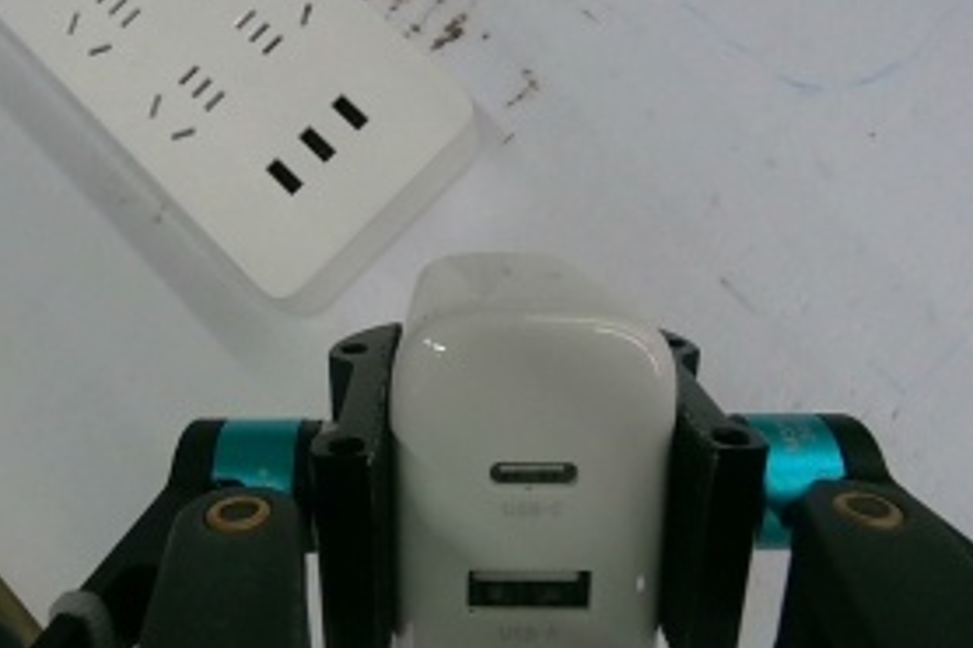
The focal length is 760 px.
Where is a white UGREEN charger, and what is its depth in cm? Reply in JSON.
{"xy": [533, 373], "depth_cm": 7.9}
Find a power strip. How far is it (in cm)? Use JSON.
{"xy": [288, 120], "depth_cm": 23.2}
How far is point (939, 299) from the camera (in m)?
0.239
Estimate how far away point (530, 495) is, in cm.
8.3
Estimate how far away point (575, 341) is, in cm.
7.8
